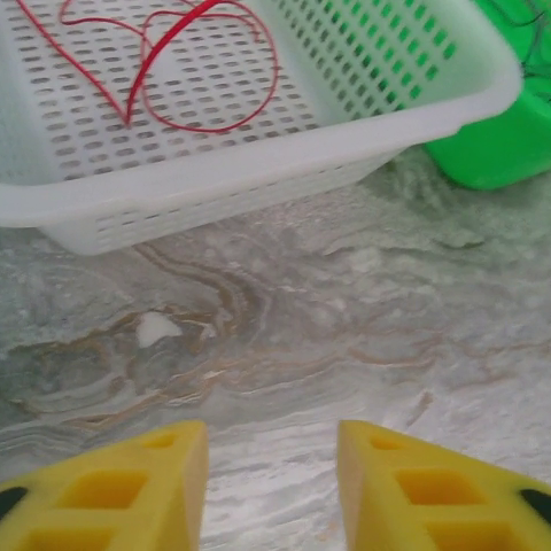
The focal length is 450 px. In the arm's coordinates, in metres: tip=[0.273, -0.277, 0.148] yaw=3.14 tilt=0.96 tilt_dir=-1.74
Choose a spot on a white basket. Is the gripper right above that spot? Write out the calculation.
White basket: pixel (5, 138)
Going straight down, the gripper lands at: (205, 486)
Error right in the picture ~ -0.112 m
Error up in the picture ~ 0.149 m
Picture right, in the arm's axes = (cos(yaw), sin(yaw)) = (cos(3.14), sin(3.14)) = (-1.000, 0.002)
Picture up, in the arm's axes = (-sin(yaw), cos(yaw)) = (-0.002, -1.000)
Move = error right * picture right + error up * picture up = -0.112 * (-1.000, 0.002) + 0.149 * (-0.002, -1.000) = (0.112, -0.149) m
New position = tip + move = (0.273, -0.277) + (0.112, -0.149) = (0.385, -0.426) m
Distance to move = sqrt(0.112**2 + (-0.149)**2) = 0.186 m
Lined up (within 0.02 m)? 0.186 >= 0.02, so no
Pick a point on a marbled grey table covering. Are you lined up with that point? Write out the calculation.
Marbled grey table covering: pixel (409, 303)
Going straight down, the gripper lands at: (205, 486)
Error right in the picture ~ 0.115 m
Error up in the picture ~ 0.103 m
Picture right, in the arm's axes = (cos(yaw), sin(yaw)) = (cos(3.14), sin(3.14)) = (-1.000, 0.002)
Picture up, in the arm's axes = (-sin(yaw), cos(yaw)) = (-0.002, -1.000)
Move = error right * picture right + error up * picture up = 0.115 * (-1.000, 0.002) + 0.103 * (-0.002, -1.000) = (-0.115, -0.103) m
New position = tip + move = (0.273, -0.277) + (-0.115, -0.103) = (0.158, -0.380) m
Distance to move = sqrt((-0.115)**2 + (-0.103)**2) = 0.154 m
Lined up (within 0.02 m)? 0.154 >= 0.02, so no
